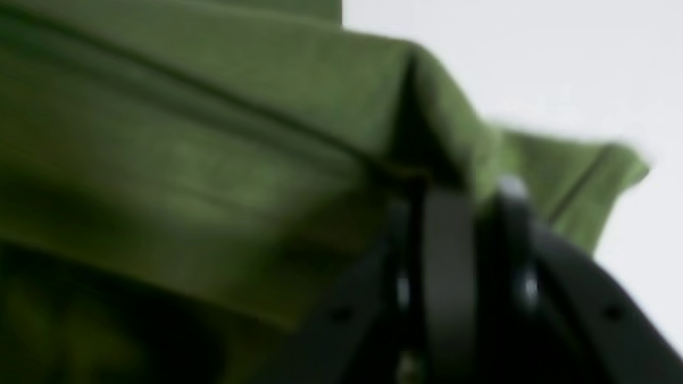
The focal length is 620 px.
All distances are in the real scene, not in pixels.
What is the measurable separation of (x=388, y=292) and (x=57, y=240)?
9.0cm

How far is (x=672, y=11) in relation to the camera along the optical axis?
0.752 ft

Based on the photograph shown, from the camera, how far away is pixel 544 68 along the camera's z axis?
22.3cm

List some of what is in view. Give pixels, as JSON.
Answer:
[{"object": "cloth", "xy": [89, 139]}]

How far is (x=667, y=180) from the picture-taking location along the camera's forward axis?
0.696 ft

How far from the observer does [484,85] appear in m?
0.220

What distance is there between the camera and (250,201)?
0.150 metres

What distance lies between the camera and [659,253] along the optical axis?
20.5cm

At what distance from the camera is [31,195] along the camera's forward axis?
0.500ft

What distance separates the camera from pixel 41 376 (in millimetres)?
154

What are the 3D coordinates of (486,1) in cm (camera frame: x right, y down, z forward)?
(5.4, -6.9, 22.8)

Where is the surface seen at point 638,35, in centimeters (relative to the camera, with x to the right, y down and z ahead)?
(11.3, -6.1, 22.7)

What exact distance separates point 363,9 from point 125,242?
119mm
